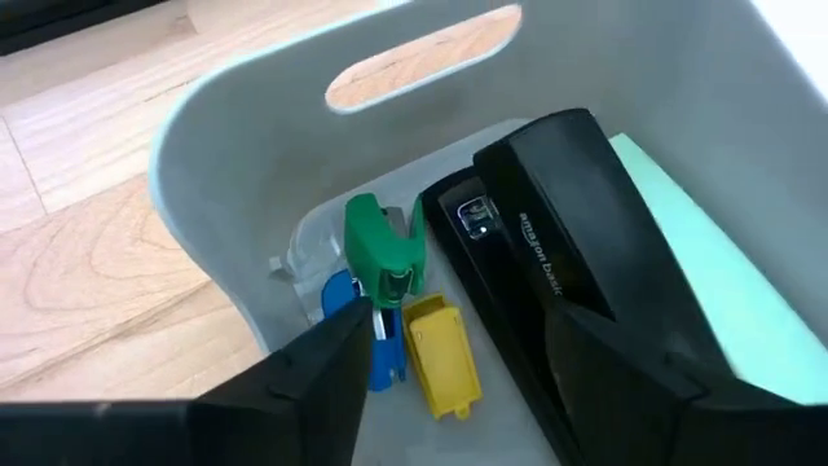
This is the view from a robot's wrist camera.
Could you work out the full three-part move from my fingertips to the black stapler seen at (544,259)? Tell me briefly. I'd say 0.8 in right, 0.6 in up and 0.0 in back.
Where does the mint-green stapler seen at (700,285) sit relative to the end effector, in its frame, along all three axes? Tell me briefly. 2.6 in right, 0.2 in up and 0.2 in forward to get there.
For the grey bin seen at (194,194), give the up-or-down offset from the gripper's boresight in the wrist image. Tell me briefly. I'd say 1.4 in up.
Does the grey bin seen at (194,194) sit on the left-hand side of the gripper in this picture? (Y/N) Y
